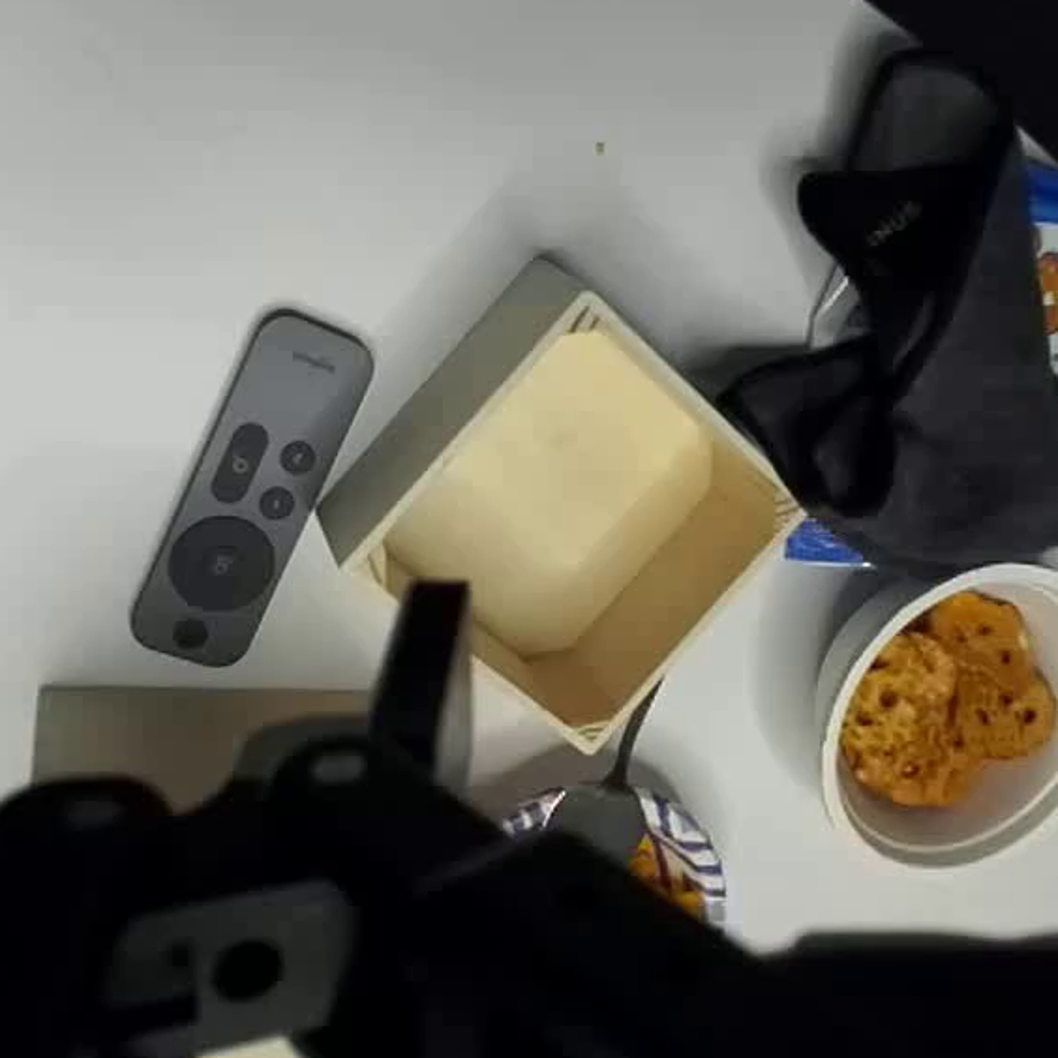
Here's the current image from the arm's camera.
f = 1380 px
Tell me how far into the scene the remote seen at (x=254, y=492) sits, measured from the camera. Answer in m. The camera is 0.52 meters from the remote seen at (x=254, y=492).
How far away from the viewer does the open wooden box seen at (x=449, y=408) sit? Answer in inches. 20 inches.
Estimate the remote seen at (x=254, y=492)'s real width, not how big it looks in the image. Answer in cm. Approximately 5 centimeters.
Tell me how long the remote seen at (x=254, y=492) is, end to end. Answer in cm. That's around 14 centimeters.
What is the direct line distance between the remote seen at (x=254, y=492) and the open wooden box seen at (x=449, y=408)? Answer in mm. Looks like 83 millimeters.
